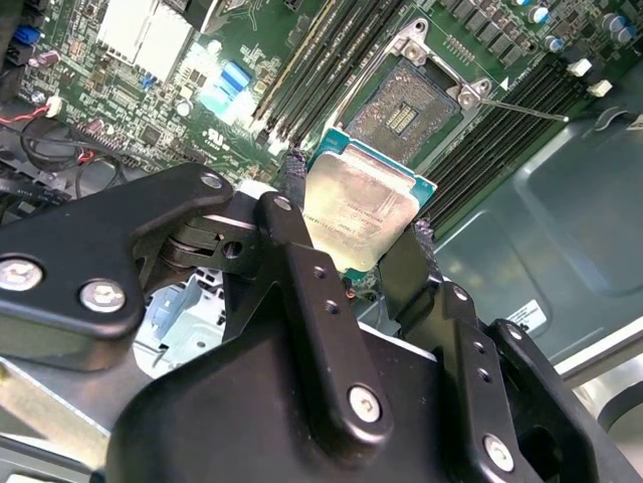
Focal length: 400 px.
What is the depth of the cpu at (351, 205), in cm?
15.4
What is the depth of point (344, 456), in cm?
5.8
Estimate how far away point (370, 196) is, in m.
0.14
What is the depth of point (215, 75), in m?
0.25
